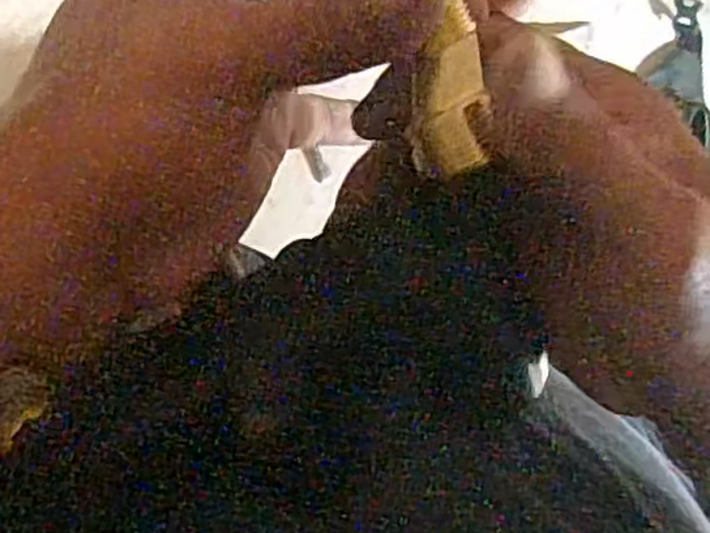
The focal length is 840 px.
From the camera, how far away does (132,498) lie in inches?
12.31

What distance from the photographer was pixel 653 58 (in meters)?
1.33

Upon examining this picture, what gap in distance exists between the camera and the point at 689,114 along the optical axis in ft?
4.25

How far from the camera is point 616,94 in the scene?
234 millimetres

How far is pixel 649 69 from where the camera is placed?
1325 mm
